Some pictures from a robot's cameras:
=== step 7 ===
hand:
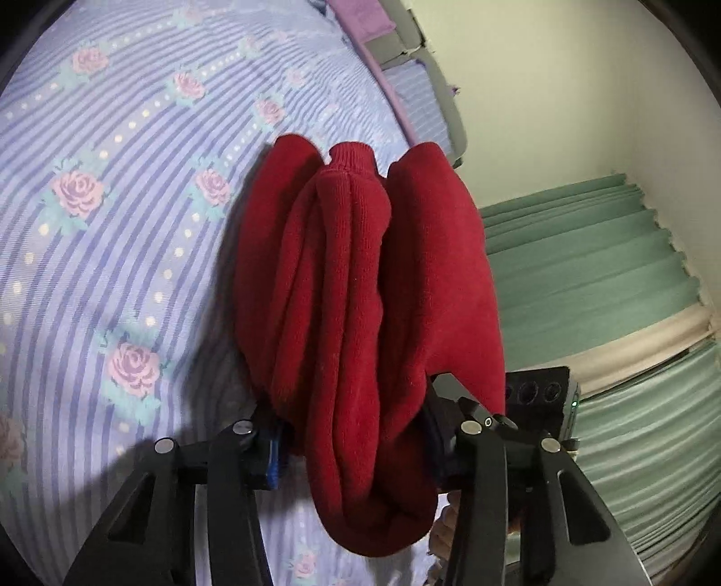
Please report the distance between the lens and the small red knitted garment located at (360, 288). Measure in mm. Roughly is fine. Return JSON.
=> {"result_mm": 83}
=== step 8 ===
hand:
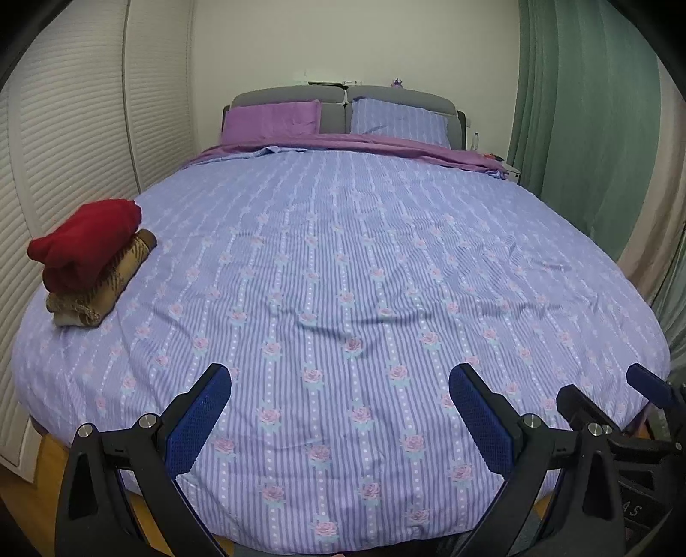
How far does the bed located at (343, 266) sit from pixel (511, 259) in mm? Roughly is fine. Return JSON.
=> {"result_mm": 352}
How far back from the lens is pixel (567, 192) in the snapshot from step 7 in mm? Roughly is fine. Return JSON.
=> {"result_mm": 1824}
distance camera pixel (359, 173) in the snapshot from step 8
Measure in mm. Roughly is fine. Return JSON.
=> {"result_mm": 752}
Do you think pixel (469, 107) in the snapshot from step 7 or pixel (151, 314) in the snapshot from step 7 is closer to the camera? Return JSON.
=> {"result": "pixel (151, 314) in the snapshot from step 7"}
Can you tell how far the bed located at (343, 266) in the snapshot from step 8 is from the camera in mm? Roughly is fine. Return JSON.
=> {"result_mm": 425}
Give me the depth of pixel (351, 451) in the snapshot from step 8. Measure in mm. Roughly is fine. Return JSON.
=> {"result_mm": 232}
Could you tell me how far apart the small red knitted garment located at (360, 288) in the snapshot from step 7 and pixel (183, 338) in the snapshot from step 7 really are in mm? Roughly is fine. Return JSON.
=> {"result_mm": 73}
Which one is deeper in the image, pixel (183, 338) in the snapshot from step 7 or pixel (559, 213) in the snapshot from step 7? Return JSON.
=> {"result": "pixel (559, 213) in the snapshot from step 7"}
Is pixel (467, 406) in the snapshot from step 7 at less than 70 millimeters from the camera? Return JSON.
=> {"result": false}
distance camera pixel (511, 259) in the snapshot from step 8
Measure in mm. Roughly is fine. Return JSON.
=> {"result_mm": 456}
